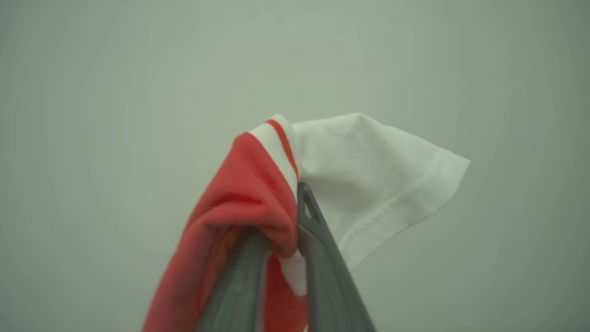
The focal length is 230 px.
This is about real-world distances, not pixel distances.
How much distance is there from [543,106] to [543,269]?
0.343 meters

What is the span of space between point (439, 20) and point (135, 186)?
659 mm

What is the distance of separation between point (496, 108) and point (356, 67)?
28.6cm

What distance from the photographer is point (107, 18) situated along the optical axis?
0.397 meters

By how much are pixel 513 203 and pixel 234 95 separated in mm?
593

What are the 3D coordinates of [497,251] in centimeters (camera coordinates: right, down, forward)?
(42.2, 14.6, 45.1)

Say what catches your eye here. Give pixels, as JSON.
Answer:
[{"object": "jersey", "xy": [249, 184]}]

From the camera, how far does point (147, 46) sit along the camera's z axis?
1.331ft

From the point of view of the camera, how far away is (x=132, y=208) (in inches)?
16.47

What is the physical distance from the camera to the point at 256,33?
1.358ft

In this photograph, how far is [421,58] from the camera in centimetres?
41.8

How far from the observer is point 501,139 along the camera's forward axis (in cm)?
42.4

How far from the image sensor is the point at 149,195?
1.370 ft

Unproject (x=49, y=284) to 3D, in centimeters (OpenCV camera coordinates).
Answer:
(-48.6, 20.4, 40.9)

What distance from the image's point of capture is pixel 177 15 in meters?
0.405
